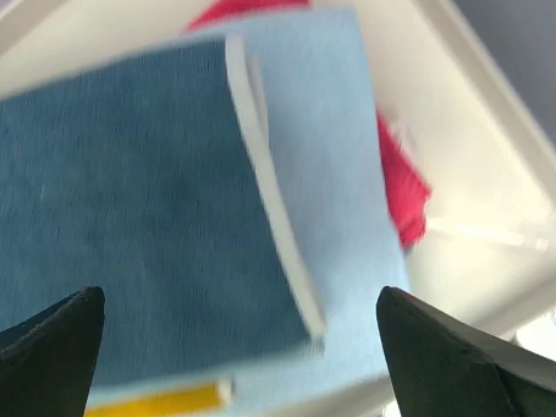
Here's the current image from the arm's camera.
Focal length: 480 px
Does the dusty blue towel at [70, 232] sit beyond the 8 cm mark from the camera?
yep
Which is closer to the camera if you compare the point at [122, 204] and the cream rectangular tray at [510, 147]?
the point at [122, 204]
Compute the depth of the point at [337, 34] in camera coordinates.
about 20.0 cm
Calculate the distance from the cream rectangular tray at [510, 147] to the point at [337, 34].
about 10.7 cm
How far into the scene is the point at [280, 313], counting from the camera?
about 16.9 cm
